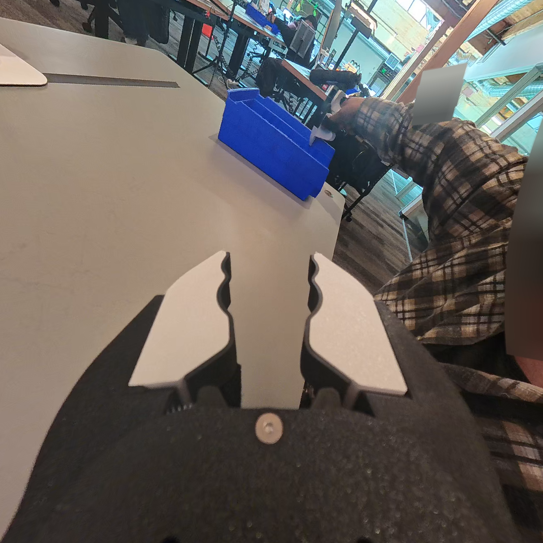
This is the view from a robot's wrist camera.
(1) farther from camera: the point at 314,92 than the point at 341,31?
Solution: No.
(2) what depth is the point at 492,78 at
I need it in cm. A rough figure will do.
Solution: 411 centimetres.
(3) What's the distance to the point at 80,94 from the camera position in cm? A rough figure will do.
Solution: 39 centimetres.
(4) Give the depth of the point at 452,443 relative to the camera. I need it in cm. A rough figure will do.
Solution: 5 centimetres.
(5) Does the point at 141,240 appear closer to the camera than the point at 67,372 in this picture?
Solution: No.
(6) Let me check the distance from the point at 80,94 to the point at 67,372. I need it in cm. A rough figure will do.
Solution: 47 centimetres.
